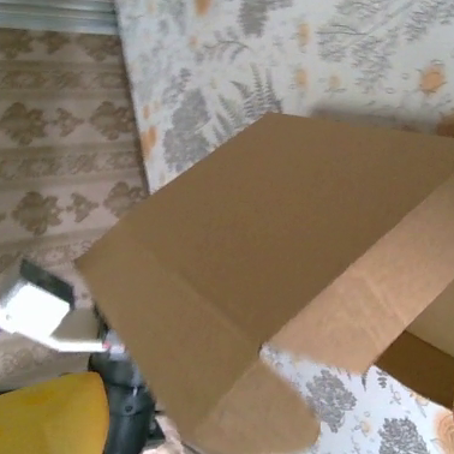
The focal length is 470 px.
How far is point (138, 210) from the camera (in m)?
0.309
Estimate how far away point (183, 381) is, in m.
0.175
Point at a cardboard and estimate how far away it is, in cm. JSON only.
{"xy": [348, 246], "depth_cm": 19.3}
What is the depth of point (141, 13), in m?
0.668
